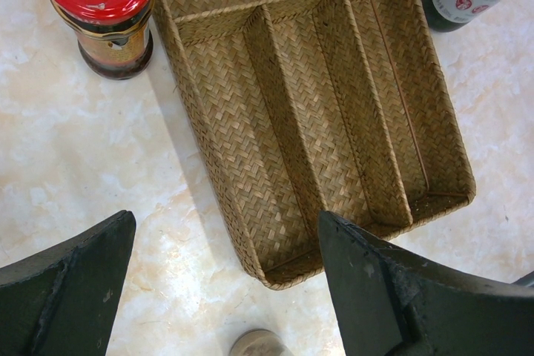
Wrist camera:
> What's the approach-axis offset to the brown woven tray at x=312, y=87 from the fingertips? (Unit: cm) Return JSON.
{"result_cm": 22.8}
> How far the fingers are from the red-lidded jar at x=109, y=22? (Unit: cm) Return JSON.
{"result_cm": 13.8}
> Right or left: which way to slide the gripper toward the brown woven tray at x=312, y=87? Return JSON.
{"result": "right"}
